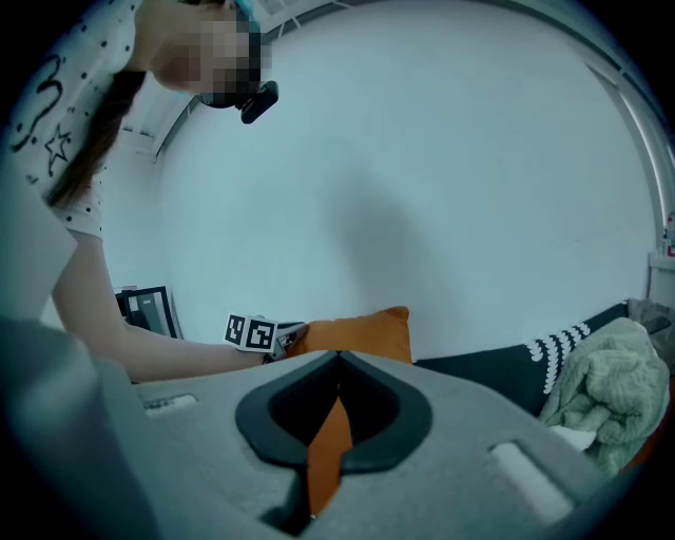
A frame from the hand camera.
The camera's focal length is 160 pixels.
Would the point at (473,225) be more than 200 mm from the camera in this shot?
Yes
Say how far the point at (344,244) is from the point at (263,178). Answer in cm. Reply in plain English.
In the real scene, the point at (344,244) and the point at (263,178) are separated by 41.5 cm, point to point.
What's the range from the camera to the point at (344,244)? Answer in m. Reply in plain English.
From the lens, the point at (344,244) is about 0.441 m away.
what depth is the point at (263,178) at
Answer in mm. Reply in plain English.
The range from the camera to the point at (263,178) is 524 mm.
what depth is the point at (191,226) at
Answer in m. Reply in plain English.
The estimated depth of the point at (191,226) from the camera is 0.739 m.
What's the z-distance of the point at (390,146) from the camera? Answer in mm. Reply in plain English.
From the viewpoint of this photo, the point at (390,146) is 368 mm away.
